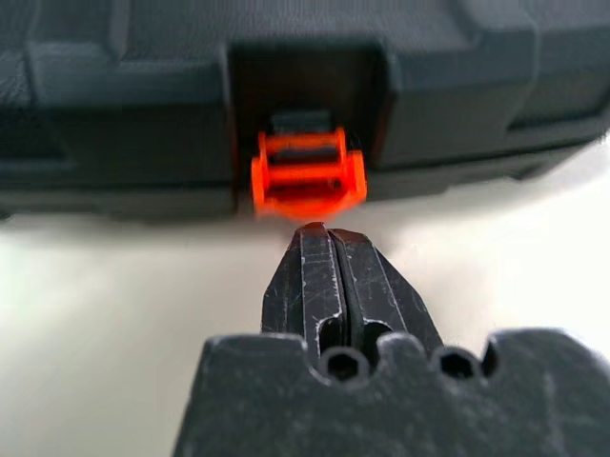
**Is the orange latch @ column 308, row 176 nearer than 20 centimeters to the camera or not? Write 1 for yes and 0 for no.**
1

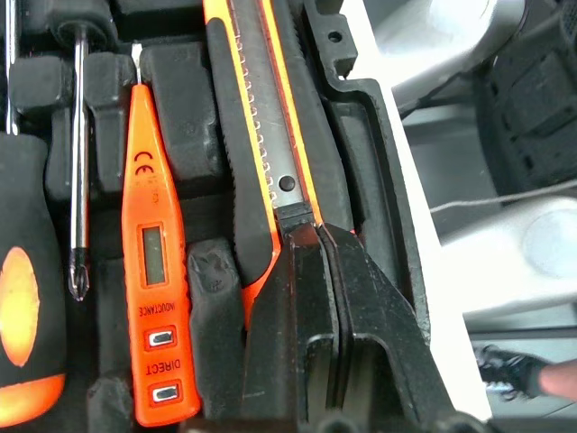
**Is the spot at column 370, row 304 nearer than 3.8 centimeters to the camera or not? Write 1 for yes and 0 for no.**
0

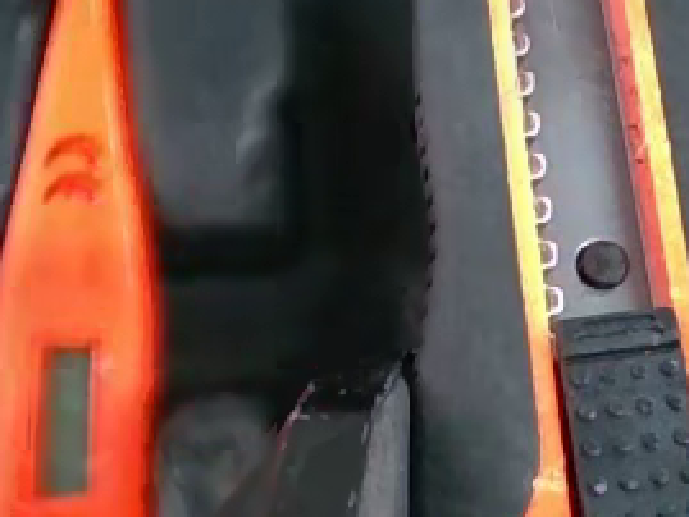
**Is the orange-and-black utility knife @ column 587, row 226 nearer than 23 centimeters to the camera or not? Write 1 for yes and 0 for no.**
1

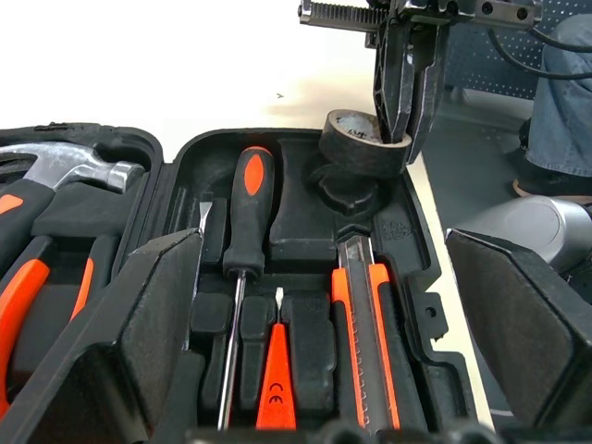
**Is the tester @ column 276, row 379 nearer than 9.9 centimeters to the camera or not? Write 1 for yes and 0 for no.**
0

